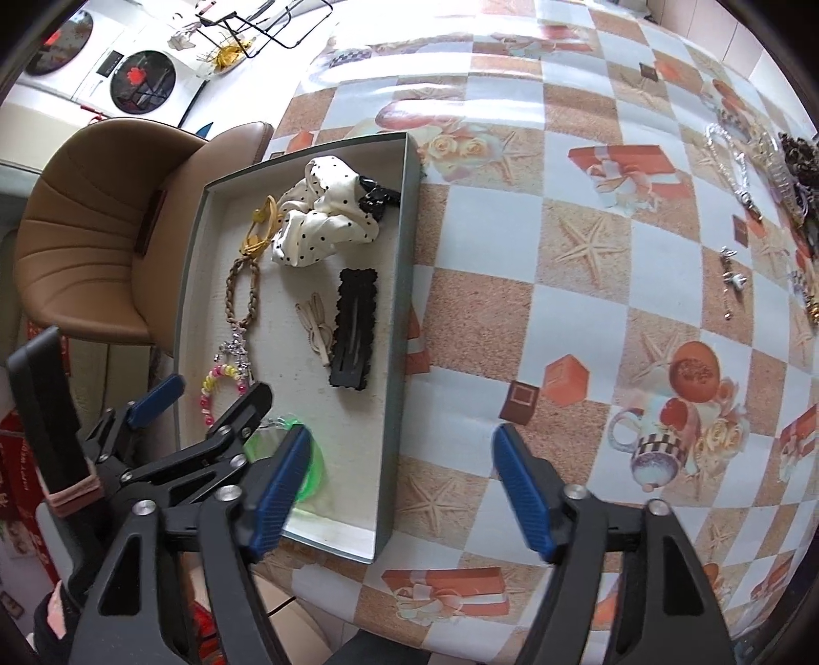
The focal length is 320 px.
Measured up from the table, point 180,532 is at 15.9 cm.
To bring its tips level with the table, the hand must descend 7.4 cm.
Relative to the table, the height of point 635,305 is 0.0 cm.
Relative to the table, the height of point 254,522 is 14.6 cm.
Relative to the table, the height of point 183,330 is 2.9 cm.
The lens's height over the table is 19.9 cm.
